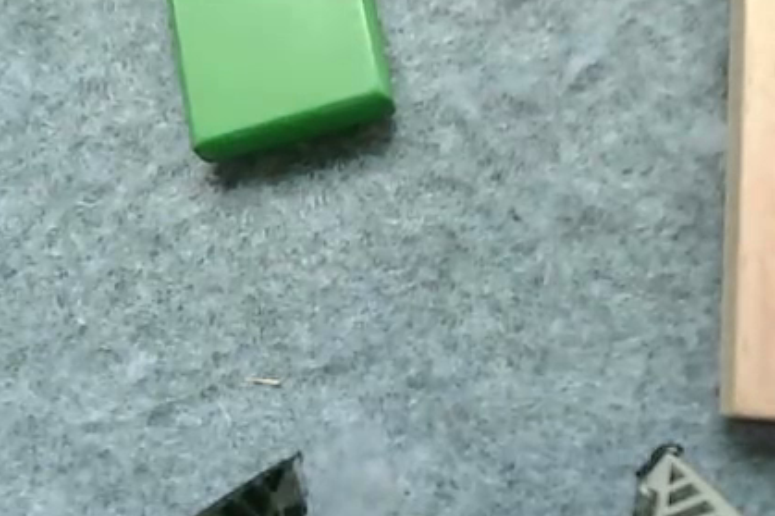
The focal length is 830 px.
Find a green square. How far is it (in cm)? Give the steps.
Pixel: (274, 24)
Endpoints: (178, 58), (377, 14)
Size in pixels = √((377 - 178)² + (58 - 14)²) = 204 px
Actual size ≈ 3.5 cm
Distance = focal length · actual size / size in pixels = 830 · 3.5 / 204 = 14.2 cm
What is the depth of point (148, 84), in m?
0.155
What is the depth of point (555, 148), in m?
0.139
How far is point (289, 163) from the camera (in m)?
0.148
